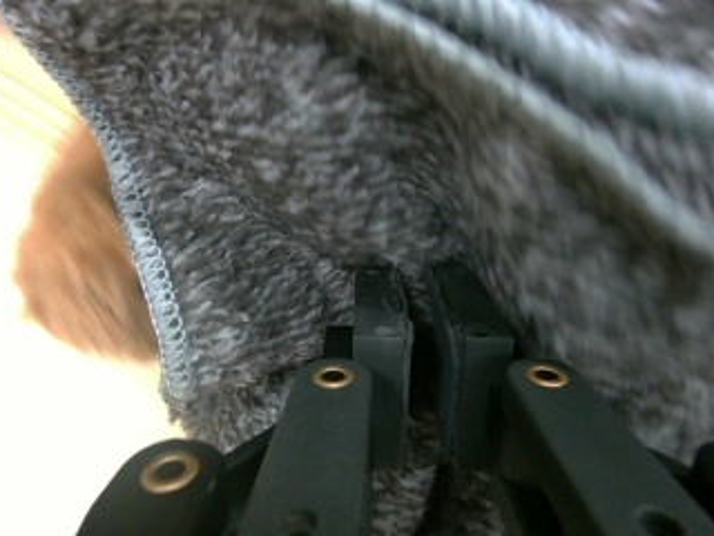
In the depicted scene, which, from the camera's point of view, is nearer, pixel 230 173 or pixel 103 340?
pixel 230 173

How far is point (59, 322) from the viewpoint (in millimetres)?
144

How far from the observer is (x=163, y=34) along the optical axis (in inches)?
3.72

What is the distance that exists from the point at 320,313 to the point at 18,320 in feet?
0.323

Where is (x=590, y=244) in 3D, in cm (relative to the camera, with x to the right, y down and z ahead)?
(3.8, -0.4, 7.9)

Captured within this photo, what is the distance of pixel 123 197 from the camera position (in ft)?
0.358

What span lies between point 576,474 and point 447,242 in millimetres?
56

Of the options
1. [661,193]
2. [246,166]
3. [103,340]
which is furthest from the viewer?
[103,340]

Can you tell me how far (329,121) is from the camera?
0.090 m

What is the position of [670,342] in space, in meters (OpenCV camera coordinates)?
(0.051, 0.012, 0.077)

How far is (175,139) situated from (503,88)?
0.069 metres

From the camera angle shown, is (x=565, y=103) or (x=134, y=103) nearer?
(x=565, y=103)

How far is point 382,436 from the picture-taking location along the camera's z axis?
3.08 inches

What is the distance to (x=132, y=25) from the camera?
0.313 ft

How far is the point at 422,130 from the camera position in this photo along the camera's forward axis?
89mm

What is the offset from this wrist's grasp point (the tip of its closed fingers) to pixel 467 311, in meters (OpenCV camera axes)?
(0.007, 0.001, -0.029)

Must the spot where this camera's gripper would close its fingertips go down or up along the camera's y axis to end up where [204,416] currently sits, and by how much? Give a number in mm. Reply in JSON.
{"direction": "down", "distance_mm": 24}

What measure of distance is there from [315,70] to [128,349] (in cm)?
10.1

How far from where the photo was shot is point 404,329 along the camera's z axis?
8.0 cm

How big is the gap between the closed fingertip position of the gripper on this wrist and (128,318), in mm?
89

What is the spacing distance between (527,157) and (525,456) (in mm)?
47

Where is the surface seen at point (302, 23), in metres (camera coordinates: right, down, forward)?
(-0.010, -0.045, 0.089)

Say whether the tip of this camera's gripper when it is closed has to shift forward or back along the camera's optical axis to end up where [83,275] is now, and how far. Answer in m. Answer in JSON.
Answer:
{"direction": "forward", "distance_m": 0.038}

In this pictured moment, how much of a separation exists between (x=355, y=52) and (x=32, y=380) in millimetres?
125

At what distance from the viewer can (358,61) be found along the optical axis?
90 millimetres

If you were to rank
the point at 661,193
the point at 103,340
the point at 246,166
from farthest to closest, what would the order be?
the point at 103,340, the point at 246,166, the point at 661,193

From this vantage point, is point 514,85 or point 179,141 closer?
point 514,85
